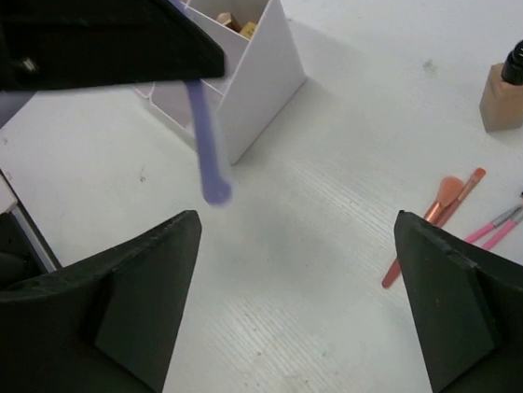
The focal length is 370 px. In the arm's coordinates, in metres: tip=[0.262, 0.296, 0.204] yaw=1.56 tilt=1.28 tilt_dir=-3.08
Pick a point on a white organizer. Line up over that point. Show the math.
White organizer: pixel (261, 76)
Spot straight below the gripper: (359, 280)
Offset right in the picture ~ -0.072 m
Offset up in the picture ~ 0.187 m
Picture right, in the arm's axes = (cos(yaw), sin(yaw)) = (cos(1.56), sin(1.56)) = (0.011, 1.000)
Picture up, in the arm's axes = (-sin(yaw), cos(yaw)) = (-1.000, 0.011)
Move = offset right * picture right + offset up * picture up = -0.072 * (0.011, 1.000) + 0.187 * (-1.000, 0.011) = (-0.188, -0.070) m
Target = tip + move = (0.262, 0.296) + (-0.188, -0.070) = (0.074, 0.226) m
Distance to move = sqrt((-0.188)**2 + (-0.070)**2) = 0.201 m
Lined up to begin with (within 0.02 m)? 0.201 >= 0.02, so no
